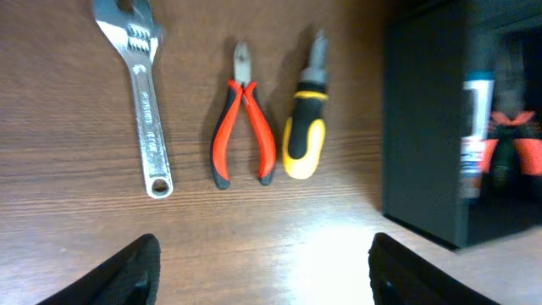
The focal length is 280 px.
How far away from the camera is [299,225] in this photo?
0.819 ft

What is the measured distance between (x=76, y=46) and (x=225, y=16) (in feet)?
0.340

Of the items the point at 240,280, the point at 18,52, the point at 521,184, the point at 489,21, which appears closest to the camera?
the point at 18,52

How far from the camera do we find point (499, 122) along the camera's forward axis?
0.944 feet

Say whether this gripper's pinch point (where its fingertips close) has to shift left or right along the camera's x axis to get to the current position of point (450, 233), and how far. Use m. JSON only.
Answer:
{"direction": "right", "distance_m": 0.127}

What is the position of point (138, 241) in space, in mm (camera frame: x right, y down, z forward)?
(-41, 27, 84)

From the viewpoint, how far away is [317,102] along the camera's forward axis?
0.696ft

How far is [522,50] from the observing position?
29.5 cm

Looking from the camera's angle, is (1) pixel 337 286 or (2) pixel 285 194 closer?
(2) pixel 285 194

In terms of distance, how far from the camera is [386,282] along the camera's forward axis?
84 mm

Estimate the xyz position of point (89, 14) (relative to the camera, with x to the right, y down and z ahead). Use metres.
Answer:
(-0.121, -0.092, 0.181)

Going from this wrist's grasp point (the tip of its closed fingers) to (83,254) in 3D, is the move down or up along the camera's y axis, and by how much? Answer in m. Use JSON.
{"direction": "down", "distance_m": 0.040}

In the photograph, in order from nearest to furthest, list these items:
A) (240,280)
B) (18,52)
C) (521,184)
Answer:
1. (18,52)
2. (240,280)
3. (521,184)

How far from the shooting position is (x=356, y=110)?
253mm

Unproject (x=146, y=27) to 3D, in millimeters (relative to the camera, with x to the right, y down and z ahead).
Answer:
(-83, -83, 181)

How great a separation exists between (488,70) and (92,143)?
379 mm

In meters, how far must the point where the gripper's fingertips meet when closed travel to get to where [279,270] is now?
0.171

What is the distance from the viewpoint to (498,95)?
11.31 inches

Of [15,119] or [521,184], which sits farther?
[521,184]

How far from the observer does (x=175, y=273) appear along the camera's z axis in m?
0.221

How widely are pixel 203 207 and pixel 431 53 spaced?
0.206 meters

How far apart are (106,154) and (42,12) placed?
0.319 feet

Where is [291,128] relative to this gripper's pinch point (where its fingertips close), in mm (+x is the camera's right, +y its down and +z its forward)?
(16, -53, 118)

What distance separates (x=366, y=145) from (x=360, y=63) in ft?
0.246

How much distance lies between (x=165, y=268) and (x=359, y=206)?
0.596ft

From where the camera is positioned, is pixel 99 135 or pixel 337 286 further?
pixel 337 286

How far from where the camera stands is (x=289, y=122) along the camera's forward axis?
0.218m
